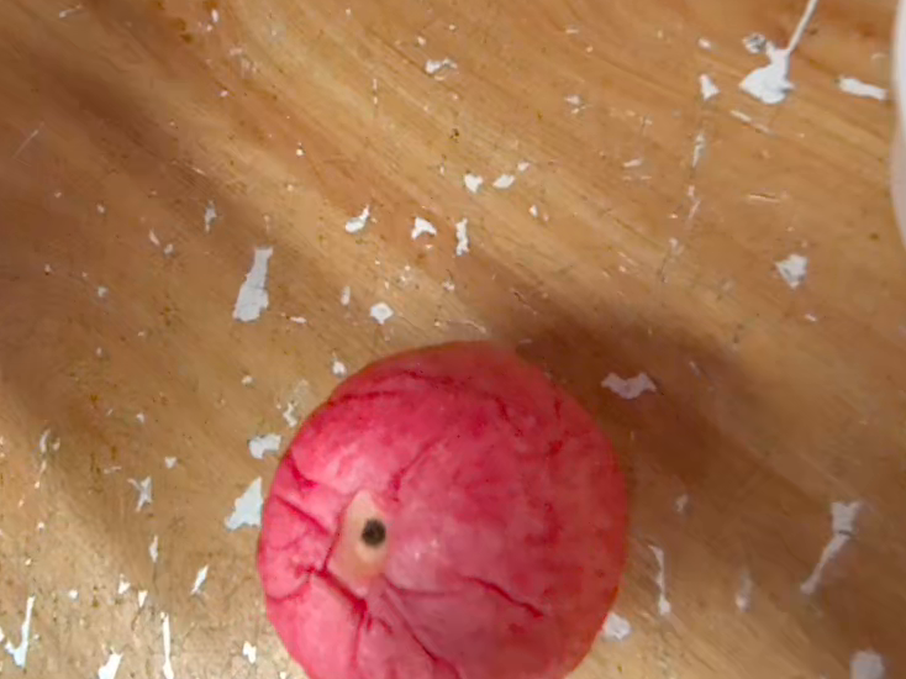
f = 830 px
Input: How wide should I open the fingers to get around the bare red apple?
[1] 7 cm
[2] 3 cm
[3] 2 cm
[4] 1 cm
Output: 1
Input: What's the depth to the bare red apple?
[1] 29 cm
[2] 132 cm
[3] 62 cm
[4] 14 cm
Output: 4
